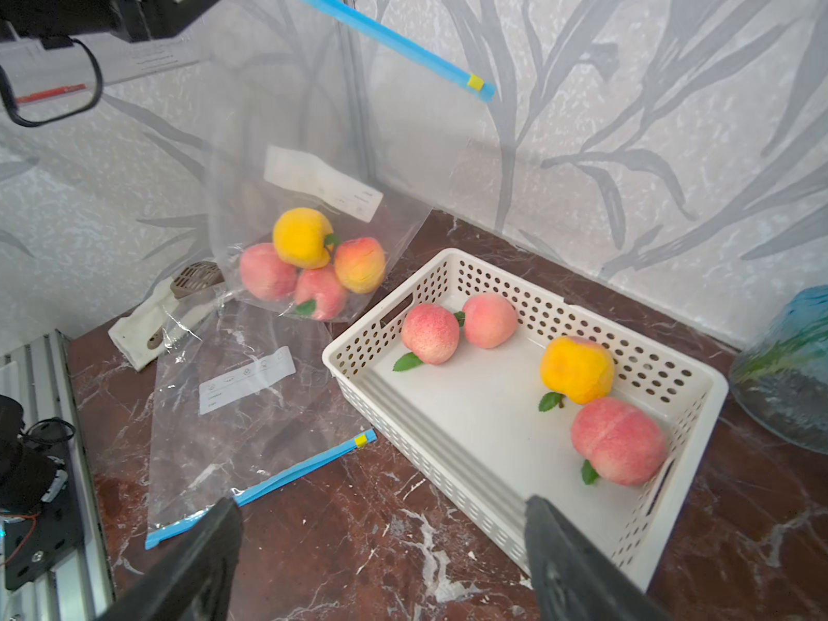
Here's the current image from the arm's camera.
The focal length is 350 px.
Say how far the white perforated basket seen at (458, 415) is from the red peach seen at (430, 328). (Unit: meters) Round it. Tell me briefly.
approx 0.11 metres
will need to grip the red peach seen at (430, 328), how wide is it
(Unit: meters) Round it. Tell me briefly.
That'd be about 0.07 metres.
